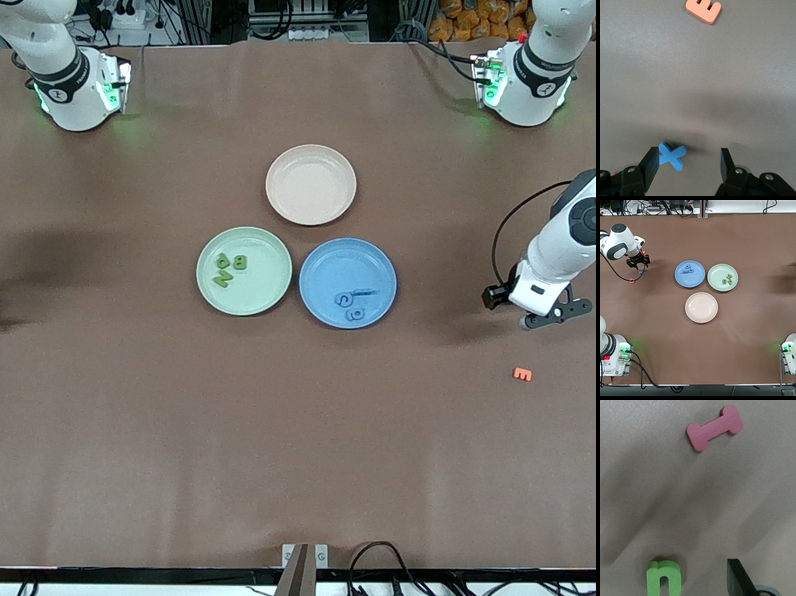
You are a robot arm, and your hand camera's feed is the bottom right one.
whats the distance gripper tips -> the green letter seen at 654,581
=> 0.5 in.
